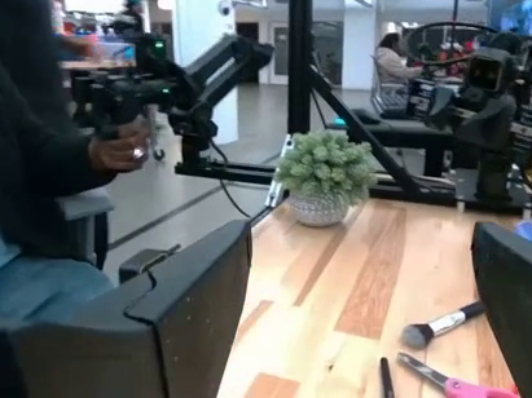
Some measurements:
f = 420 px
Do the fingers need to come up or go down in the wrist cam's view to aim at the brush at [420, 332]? down
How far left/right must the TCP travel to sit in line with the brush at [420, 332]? right: 0.080 m
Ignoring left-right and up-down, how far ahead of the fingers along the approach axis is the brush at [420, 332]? roughly 0.214 m
